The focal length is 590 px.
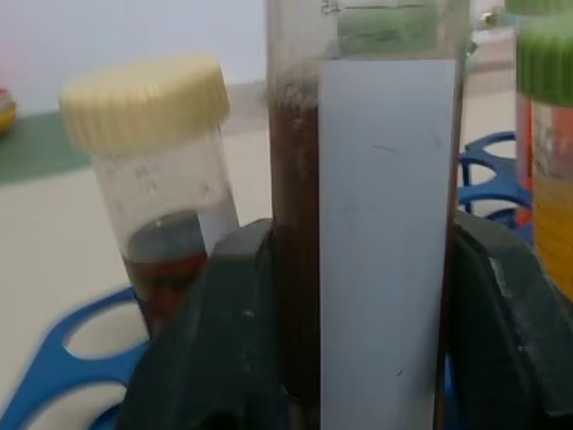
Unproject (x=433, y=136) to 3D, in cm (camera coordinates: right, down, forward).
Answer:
(1.8, -1.0, 7.2)

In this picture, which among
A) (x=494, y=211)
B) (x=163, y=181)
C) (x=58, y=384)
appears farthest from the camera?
(x=494, y=211)

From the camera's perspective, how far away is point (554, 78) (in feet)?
0.324

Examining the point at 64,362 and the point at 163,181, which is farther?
the point at 64,362

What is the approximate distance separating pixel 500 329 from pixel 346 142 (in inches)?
1.09

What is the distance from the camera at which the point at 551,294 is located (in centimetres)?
6.7

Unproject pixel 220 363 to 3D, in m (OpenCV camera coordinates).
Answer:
(-0.007, 0.015, 0.061)

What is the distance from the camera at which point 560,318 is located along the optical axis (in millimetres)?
64

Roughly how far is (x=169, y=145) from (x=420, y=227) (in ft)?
0.203

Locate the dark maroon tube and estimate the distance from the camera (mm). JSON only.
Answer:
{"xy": [367, 164], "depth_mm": 72}

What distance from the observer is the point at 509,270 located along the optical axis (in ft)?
0.233

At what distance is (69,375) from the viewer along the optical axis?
15.5 cm

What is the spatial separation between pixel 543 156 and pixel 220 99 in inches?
2.62

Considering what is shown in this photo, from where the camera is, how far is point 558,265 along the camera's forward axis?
119 mm

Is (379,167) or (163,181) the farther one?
(163,181)

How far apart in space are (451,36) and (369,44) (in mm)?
11

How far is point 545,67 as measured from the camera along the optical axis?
0.100 metres

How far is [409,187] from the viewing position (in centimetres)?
7.3
